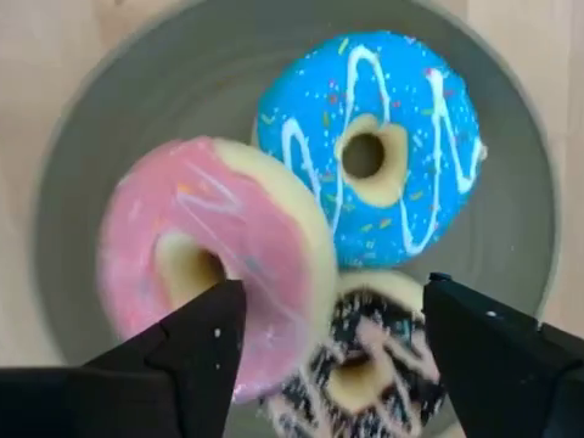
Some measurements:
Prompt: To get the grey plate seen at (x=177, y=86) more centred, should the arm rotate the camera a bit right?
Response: no

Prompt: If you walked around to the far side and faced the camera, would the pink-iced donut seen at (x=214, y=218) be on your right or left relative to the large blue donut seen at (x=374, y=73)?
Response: right

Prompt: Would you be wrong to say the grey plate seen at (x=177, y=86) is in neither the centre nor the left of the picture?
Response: yes

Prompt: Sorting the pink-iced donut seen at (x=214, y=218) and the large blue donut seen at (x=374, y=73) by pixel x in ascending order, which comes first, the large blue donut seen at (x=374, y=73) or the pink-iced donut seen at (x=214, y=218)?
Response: the pink-iced donut

